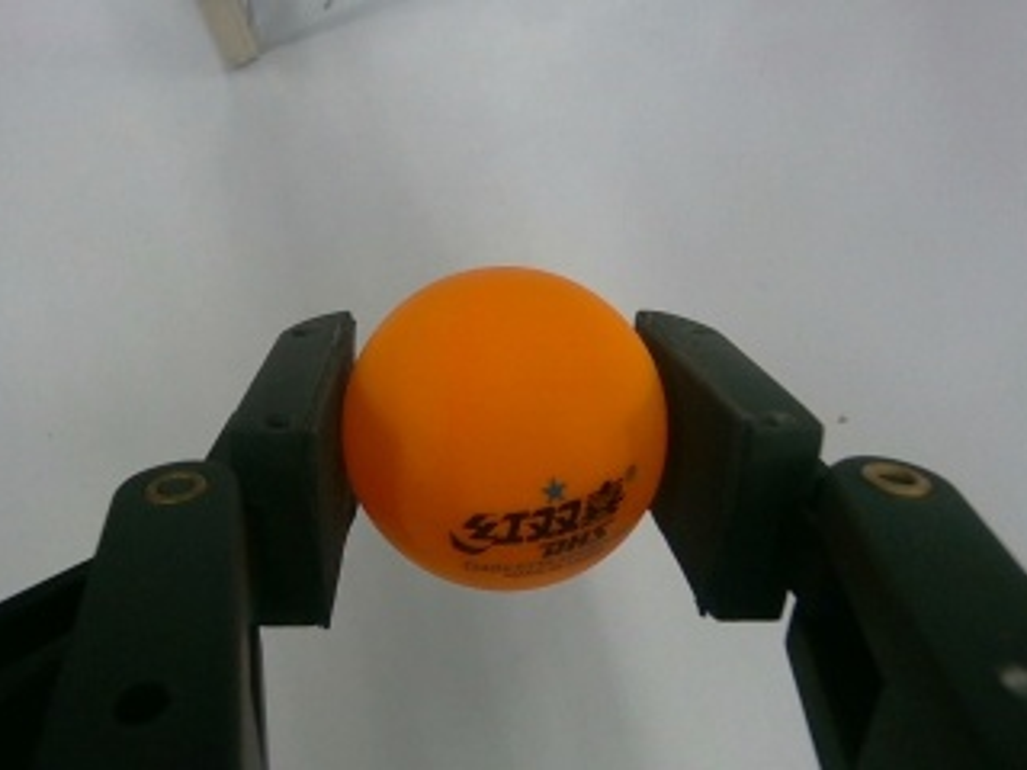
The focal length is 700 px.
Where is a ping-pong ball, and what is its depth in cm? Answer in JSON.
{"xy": [505, 409], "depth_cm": 8.2}
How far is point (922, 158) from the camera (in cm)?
18.2
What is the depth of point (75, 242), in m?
0.217
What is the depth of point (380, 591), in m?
0.202
